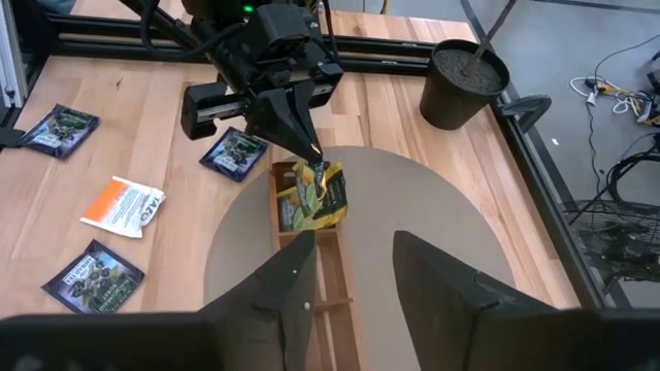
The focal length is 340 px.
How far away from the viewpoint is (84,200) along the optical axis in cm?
39.7

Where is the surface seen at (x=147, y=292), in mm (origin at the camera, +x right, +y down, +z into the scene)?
(-192, 112, 356)

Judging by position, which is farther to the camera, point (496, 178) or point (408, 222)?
point (496, 178)

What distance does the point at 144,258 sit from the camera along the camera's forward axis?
1.225 ft

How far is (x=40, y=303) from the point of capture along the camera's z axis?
1.100ft

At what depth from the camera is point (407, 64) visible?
59.9 centimetres

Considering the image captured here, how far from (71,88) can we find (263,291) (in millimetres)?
574

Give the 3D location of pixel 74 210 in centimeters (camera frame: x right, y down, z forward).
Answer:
(-29.7, 2.8, 38.9)

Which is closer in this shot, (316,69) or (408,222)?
(316,69)

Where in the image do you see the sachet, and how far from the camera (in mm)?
[316,196], 359 mm

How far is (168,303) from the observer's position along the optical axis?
353mm

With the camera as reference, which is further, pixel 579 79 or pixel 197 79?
pixel 579 79

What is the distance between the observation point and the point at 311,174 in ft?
1.135

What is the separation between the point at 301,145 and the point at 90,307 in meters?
0.271

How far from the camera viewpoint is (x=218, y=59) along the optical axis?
13.27 inches

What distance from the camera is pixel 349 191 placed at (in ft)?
1.507

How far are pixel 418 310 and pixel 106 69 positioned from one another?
1.958 ft

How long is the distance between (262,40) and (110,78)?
339 millimetres
